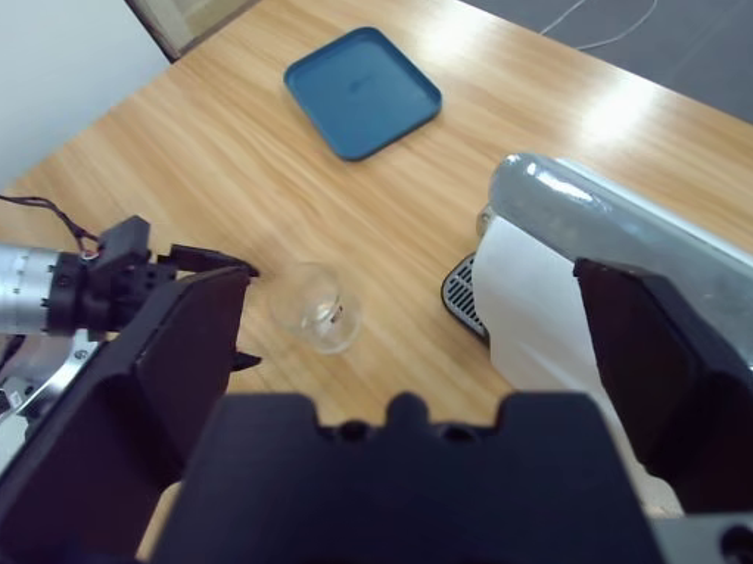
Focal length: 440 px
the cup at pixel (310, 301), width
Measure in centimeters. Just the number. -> 7.8
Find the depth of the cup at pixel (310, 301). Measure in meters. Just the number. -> 0.504
